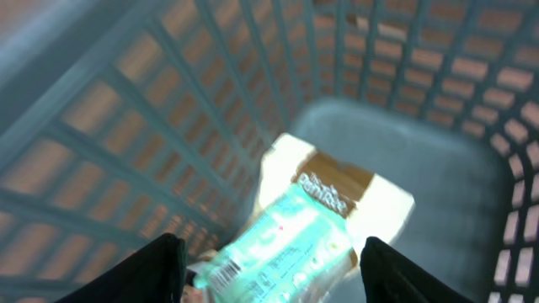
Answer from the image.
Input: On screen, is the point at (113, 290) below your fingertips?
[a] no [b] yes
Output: [b]
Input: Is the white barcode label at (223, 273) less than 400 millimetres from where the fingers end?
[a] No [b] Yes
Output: [b]
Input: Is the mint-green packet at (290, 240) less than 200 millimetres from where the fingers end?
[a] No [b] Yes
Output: [b]
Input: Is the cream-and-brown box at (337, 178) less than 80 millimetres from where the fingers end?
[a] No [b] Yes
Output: [a]
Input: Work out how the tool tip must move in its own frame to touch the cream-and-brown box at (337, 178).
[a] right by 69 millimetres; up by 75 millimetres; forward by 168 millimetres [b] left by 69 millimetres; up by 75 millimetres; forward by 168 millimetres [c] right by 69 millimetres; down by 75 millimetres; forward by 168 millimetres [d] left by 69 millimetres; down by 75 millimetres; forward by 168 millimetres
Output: [c]
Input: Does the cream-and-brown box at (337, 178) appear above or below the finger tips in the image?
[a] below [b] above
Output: [b]
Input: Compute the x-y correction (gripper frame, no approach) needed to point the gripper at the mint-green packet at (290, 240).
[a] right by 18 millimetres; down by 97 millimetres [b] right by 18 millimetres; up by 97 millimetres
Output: [a]
